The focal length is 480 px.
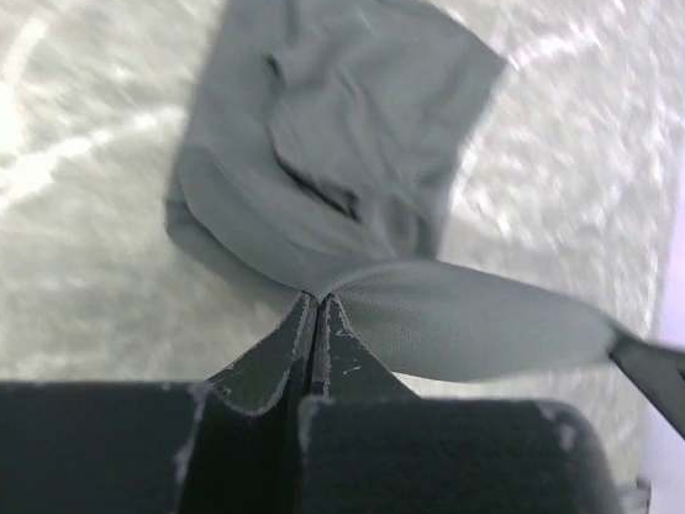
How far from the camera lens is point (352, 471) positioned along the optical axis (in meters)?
0.031

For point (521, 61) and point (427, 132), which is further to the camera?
point (521, 61)

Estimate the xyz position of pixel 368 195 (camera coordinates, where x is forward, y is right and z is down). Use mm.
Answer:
(338, 18, -43)

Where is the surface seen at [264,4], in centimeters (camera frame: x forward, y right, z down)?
(29.7, -4.9, -15.8)

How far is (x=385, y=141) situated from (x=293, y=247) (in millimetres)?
109

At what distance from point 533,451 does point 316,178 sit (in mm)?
291

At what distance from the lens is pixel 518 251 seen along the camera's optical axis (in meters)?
0.458

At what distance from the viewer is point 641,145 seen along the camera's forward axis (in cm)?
57.1

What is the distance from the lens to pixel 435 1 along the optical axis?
0.373m

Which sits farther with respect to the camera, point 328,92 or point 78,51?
point 328,92

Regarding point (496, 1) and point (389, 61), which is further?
point (496, 1)

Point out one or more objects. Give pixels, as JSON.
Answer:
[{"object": "raised band", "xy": [465, 316]}]

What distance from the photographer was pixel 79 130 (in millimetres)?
248

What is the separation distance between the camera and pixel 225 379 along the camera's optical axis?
0.081m

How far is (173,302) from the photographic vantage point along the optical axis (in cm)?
28.4

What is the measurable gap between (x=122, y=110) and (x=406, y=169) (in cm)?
19.7

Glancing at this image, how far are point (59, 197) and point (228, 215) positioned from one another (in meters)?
0.088

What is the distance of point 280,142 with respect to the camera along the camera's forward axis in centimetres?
30.2
